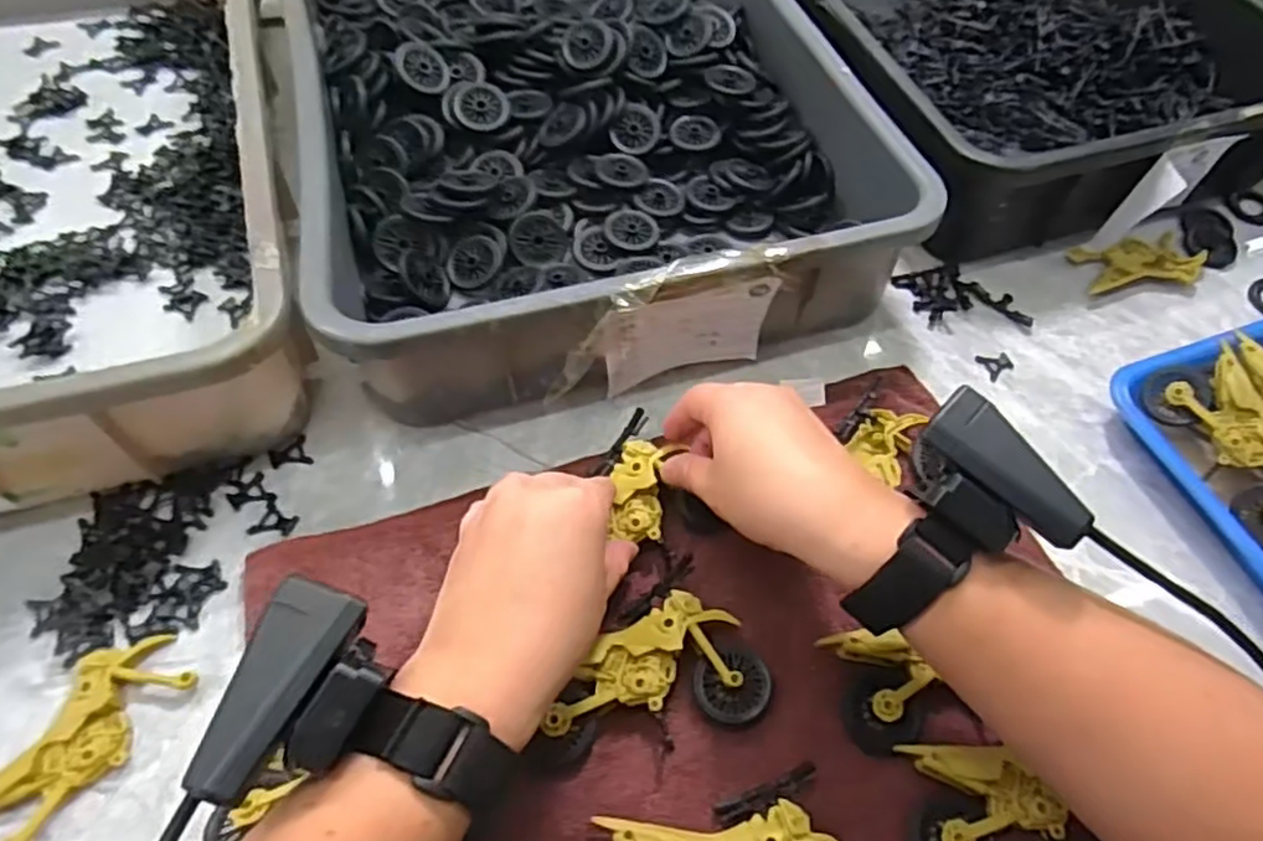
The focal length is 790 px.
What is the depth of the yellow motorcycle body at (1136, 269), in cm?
58.0
